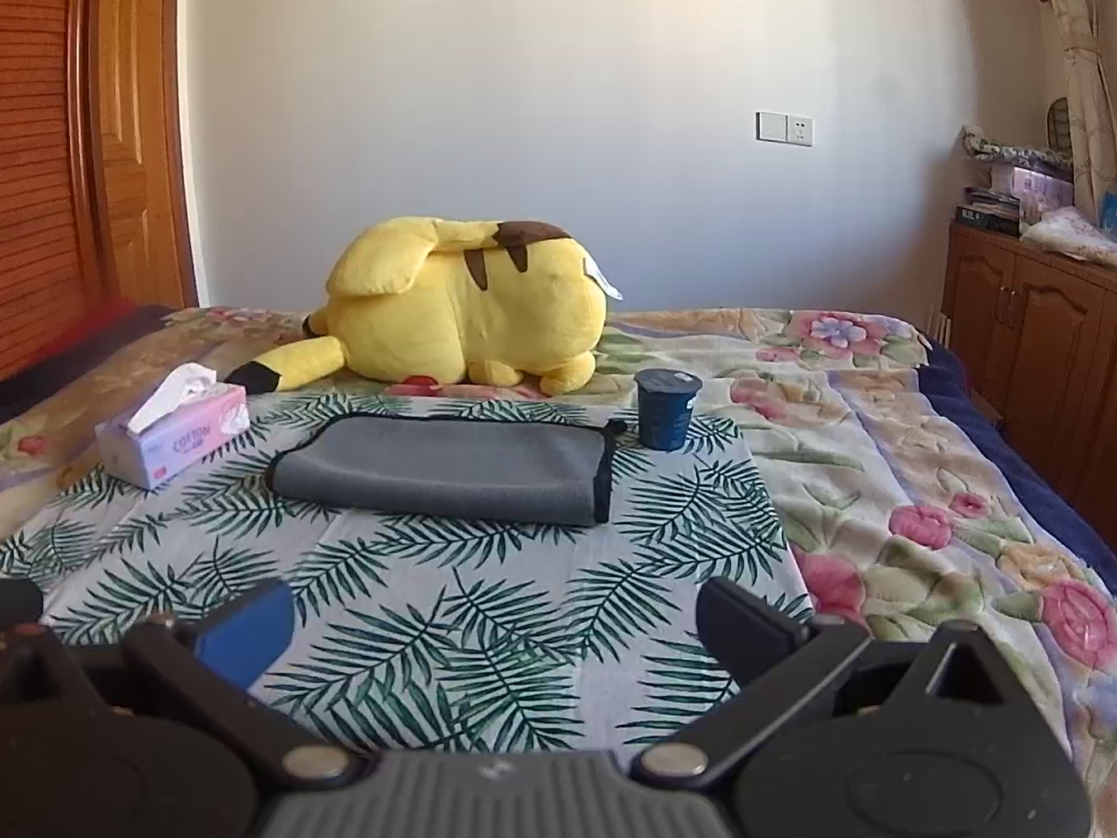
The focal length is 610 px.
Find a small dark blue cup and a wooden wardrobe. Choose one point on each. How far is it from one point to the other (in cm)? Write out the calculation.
Small dark blue cup: at (666, 395), depth ≈ 56.5 cm
Wooden wardrobe: at (11, 178), depth ≈ 68.5 cm
Gap in the image plane ≈ 102.4 cm
Depth gap = 68.5 - 56.5 = 12.0 cm
Distance = sqrt(gap in the image plane^2 + depth gap^2) = sqrt(102.4^2 + 12.0^2) = 103.1 cm
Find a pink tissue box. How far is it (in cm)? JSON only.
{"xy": [148, 458], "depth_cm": 51.3}
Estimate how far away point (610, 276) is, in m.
1.73
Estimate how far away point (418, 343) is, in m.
0.78
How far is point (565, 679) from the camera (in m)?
0.33
